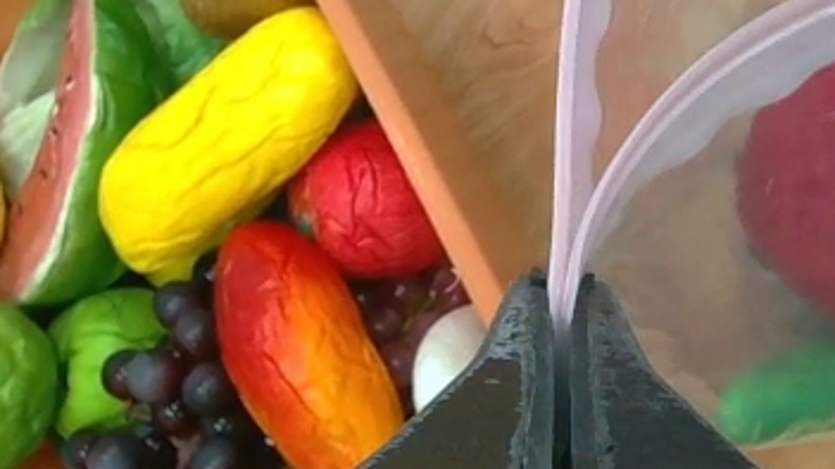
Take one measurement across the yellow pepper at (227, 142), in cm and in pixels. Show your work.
Real size ~ 4.9 cm
Edge pixels: (181, 89), (273, 195)
Size in the image = sqrt((273 - 181)**2 + (195 - 89)**2) = 140 px
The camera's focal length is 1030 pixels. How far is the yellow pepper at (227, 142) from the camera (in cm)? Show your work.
Distance from the camera = focal length * real size / size in the image = 1030 * 4.9 / 140 = 36.0 cm
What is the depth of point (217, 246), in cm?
39.0
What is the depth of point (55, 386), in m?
0.41
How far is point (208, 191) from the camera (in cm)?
36.7
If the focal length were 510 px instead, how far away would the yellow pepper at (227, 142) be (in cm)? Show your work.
Distance from the camera = focal length * real size / size in the image = 510 * 4.9 / 140 = 17.9 cm
